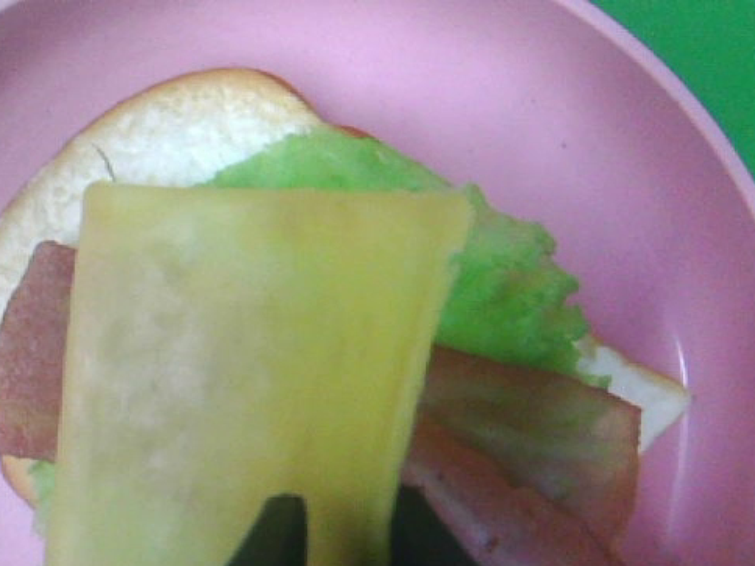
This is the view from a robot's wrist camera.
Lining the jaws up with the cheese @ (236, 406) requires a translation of 1.5 centimeters left and 1.9 centimeters up.
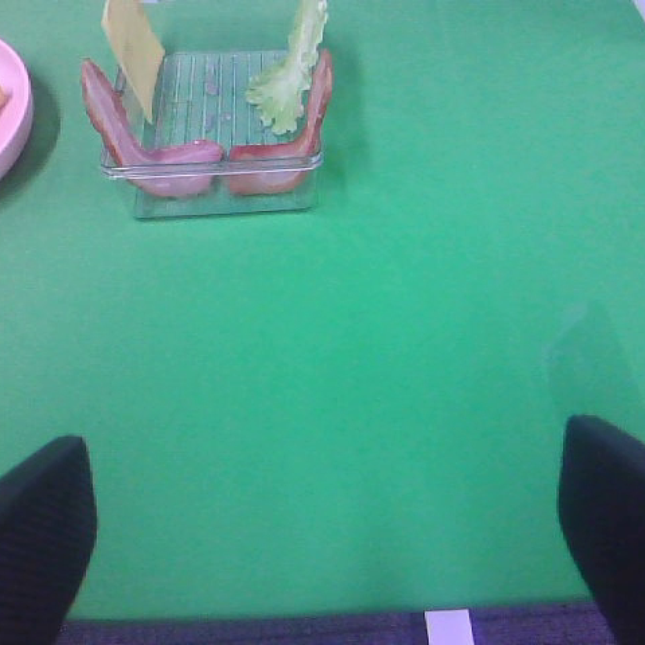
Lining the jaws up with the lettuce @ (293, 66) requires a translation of 0.7 centimeters left and 5.5 centimeters up.
